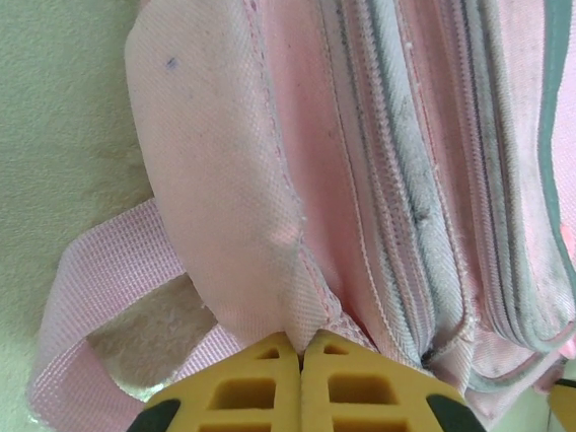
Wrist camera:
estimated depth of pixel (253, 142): 0.076 m
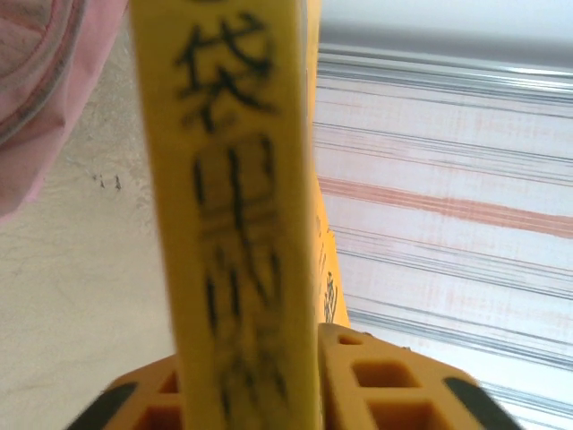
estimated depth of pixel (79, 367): 0.253 m
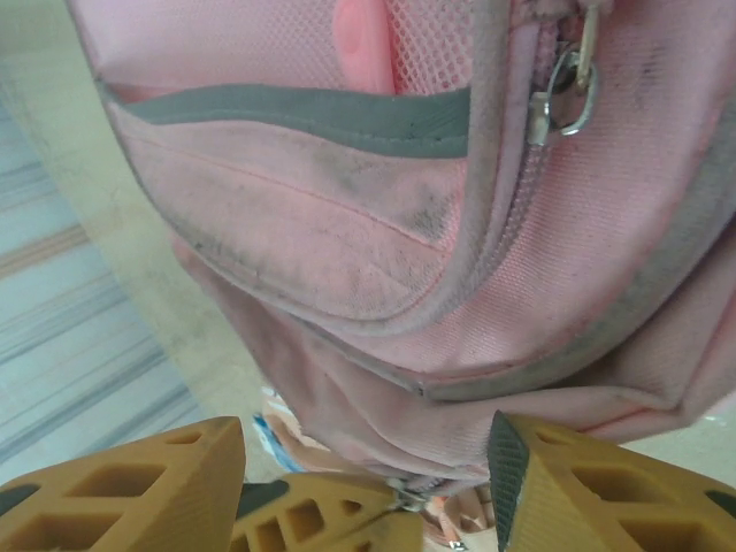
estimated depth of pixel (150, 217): 0.439 m
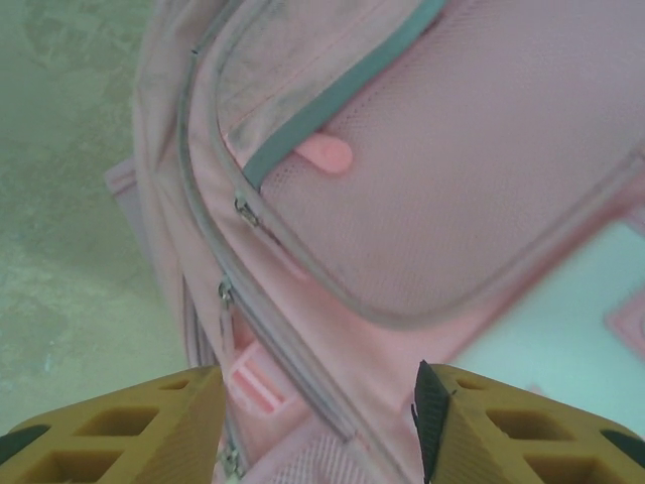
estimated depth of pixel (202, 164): 0.176 m
